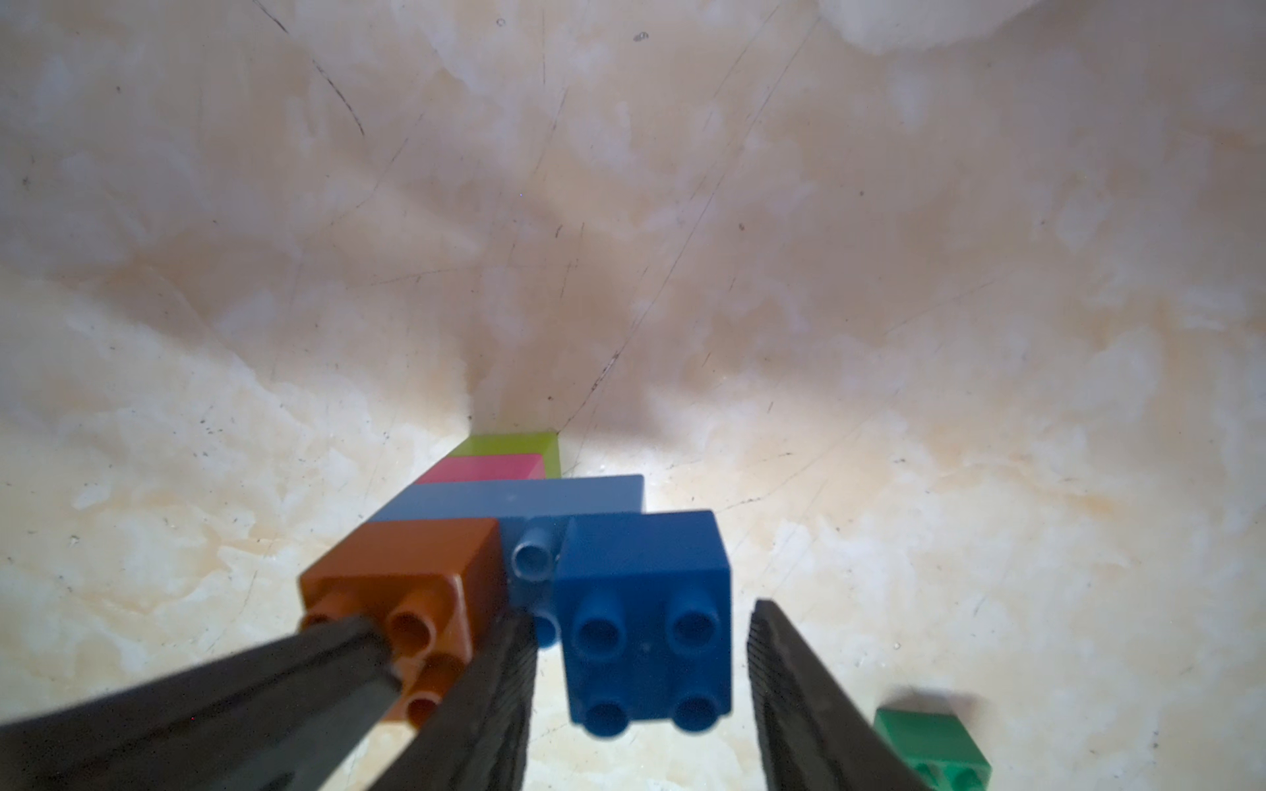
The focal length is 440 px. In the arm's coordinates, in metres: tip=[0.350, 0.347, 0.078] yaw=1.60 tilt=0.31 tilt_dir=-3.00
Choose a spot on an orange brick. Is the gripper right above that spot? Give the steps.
Orange brick: pixel (415, 575)
Going straight down, the gripper lands at: (638, 643)
Offset right in the picture ≈ -0.039 m
Offset up in the picture ≈ 0.022 m
Picture right, in the arm's axes = (cos(yaw), sin(yaw)) = (cos(1.60), sin(1.60)) = (-0.029, 1.000)
Picture up, in the arm's axes = (-sin(yaw), cos(yaw)) = (-1.000, -0.029)
Move = offset right × picture right + offset up × picture up = -0.039 × (-0.029, 1.000) + 0.022 × (-1.000, -0.029) = (-0.021, -0.040) m
Target = tip + move = (0.350, 0.347) + (-0.021, -0.040) = (0.329, 0.307) m
Distance to move = √((-0.021)² + (-0.040)²) = 0.045 m
Lined up (within 0.02 m)? 0.045 ≥ 0.02, so no
